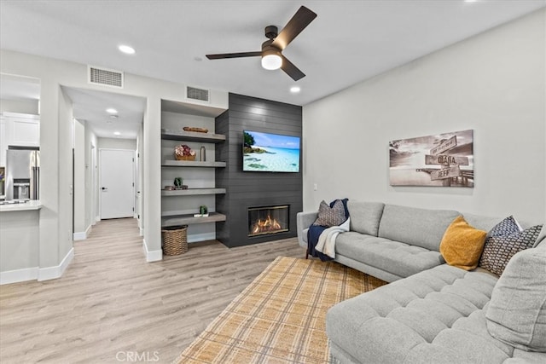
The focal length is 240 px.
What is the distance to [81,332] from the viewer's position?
1.97 meters

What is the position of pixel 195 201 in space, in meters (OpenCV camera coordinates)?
(-1.52, 0.39, 4.70)

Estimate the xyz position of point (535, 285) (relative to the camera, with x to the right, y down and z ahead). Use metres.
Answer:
(1.18, 0.46, 1.07)

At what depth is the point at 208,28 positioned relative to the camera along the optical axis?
244cm

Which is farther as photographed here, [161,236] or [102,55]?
[161,236]

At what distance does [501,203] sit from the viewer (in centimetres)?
242

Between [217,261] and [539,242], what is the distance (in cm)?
342

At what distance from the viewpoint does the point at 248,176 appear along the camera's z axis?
4.45 meters

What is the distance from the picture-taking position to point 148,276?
3.07 metres

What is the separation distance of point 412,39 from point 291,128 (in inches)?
103

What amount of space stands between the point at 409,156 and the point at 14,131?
589 cm

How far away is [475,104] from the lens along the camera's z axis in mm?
2598

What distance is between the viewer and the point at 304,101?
479 cm

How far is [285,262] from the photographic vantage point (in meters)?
3.47

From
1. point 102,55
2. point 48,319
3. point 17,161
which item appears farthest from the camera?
point 17,161

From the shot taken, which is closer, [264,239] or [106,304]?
[106,304]

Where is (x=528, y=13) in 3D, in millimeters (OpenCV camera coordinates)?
(2369, -1566, 2213)

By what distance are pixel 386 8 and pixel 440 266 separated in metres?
2.35

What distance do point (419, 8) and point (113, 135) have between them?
24.4ft

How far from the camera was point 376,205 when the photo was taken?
10.9ft

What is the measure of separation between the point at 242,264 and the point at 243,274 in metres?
0.34

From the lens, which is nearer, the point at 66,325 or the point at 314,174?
the point at 66,325

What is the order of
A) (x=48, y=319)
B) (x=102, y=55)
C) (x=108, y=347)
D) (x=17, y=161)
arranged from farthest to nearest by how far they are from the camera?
(x=17, y=161) > (x=102, y=55) > (x=48, y=319) > (x=108, y=347)
